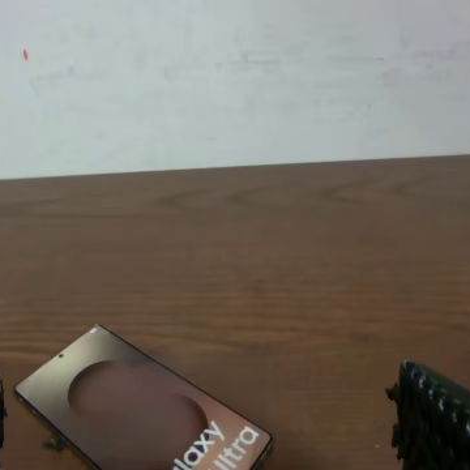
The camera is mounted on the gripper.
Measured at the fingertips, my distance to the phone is 19.7 centimeters.
